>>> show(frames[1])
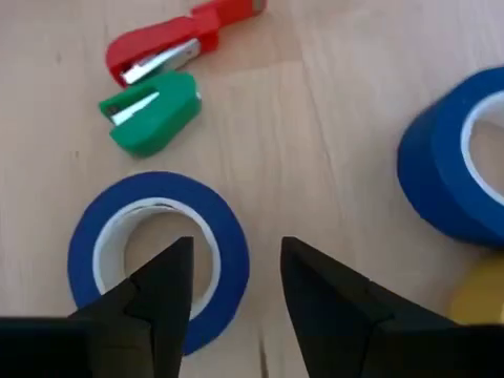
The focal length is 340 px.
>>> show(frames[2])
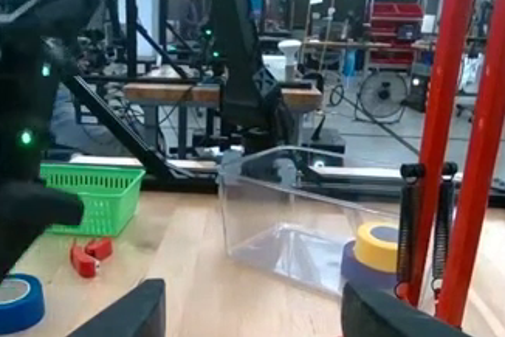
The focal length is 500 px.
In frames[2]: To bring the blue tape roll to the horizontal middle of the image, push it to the right.
